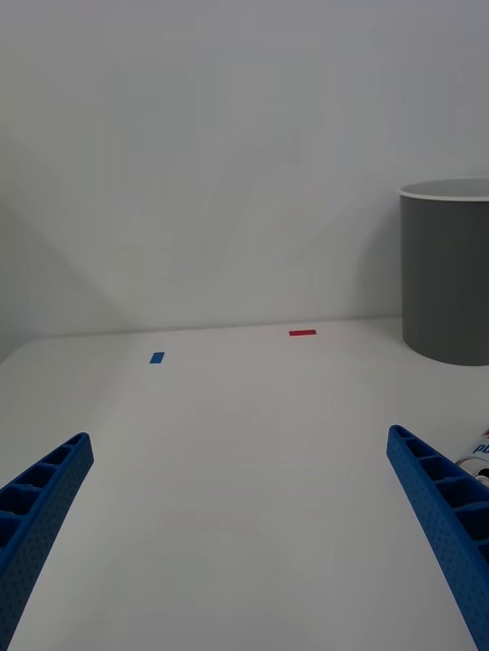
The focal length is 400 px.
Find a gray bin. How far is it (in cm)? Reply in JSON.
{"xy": [448, 276], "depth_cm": 51.0}
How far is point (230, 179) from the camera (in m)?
0.627
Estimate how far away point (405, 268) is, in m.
0.574
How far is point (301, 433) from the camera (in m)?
0.453
